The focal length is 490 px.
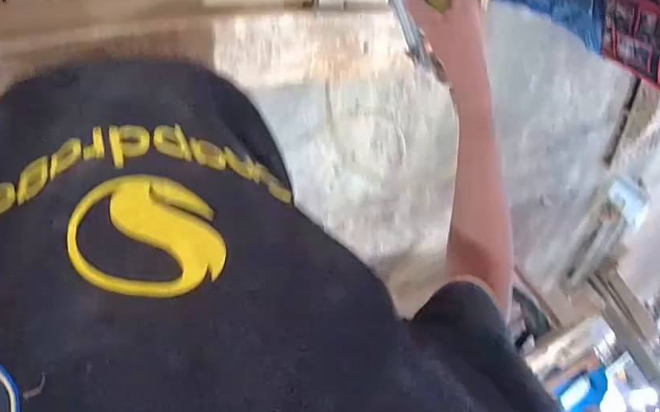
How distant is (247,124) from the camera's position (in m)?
0.431

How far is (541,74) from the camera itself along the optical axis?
7.469 feet

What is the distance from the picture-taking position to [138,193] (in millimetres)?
229

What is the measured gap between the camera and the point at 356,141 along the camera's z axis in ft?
6.295

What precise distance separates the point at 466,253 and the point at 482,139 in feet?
0.377

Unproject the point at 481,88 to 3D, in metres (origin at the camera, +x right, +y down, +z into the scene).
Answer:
(0.167, -0.118, 0.493)

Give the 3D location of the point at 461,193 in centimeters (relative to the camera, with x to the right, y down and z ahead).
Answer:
(13.9, -1.2, 50.2)

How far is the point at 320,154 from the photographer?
6.147 ft

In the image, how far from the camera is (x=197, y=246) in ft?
0.714

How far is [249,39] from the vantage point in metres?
0.570

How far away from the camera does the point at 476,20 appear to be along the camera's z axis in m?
0.484

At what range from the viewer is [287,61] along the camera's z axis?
24.33 inches

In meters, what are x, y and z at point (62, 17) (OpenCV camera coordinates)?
(-0.283, -0.212, 0.450)
